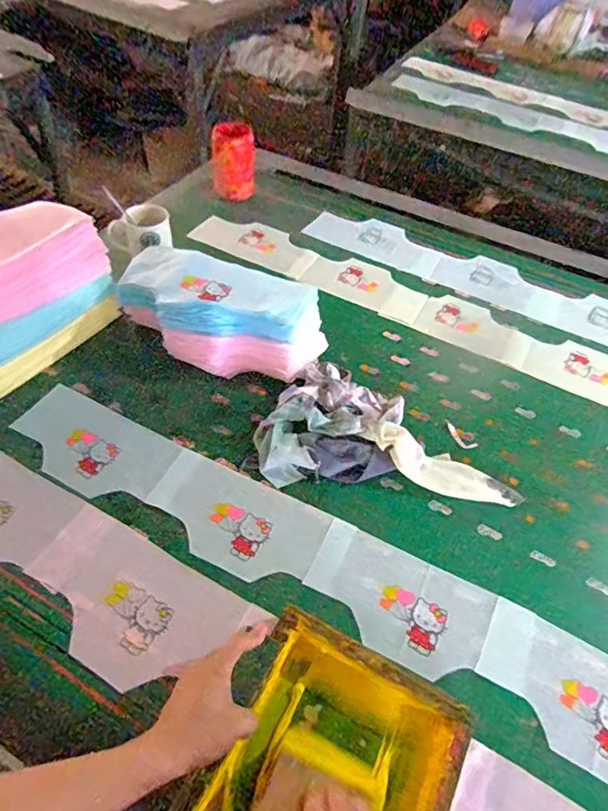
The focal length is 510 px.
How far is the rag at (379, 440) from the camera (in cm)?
78.6
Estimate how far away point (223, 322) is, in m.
0.82
